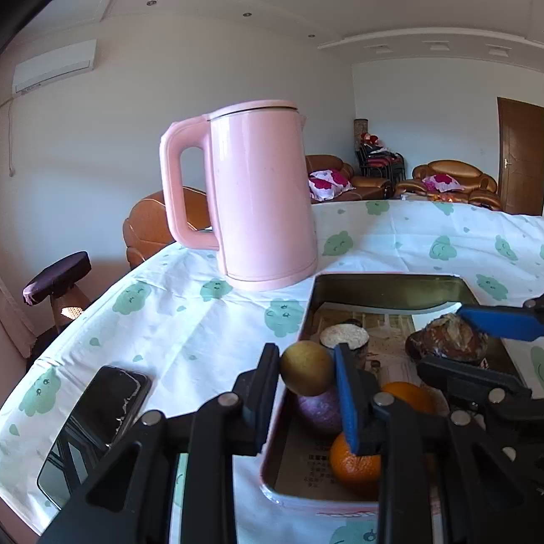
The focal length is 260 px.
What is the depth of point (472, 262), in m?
0.340
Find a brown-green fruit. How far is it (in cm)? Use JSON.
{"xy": [307, 365], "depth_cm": 10.6}
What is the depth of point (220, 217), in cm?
28.9
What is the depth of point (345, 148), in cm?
392.1
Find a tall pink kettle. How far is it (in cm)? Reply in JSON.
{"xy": [263, 237], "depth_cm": 29.5}
